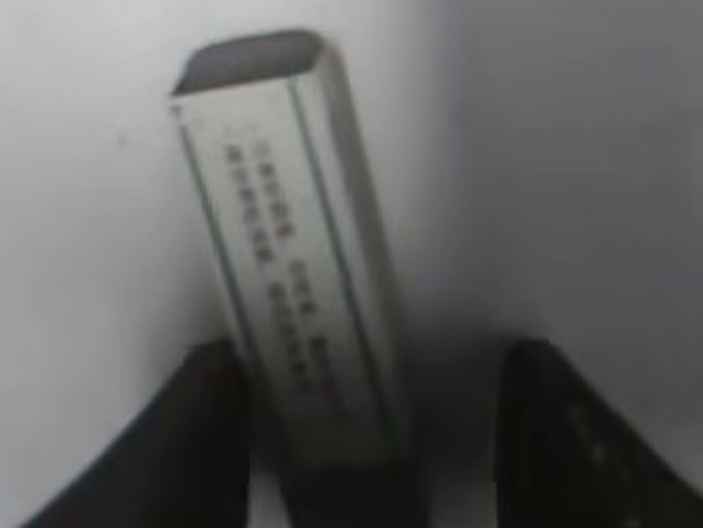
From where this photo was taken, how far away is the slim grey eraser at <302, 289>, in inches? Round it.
Close to 4 in.
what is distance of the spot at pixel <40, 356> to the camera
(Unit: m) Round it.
0.13 m, roughly.
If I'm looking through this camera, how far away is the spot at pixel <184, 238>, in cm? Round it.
I'd estimate 12 cm.
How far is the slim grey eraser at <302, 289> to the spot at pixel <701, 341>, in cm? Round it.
The distance is about 5 cm.
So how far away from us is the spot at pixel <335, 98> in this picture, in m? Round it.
It's roughly 0.11 m from the lens.
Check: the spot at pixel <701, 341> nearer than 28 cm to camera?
Yes.
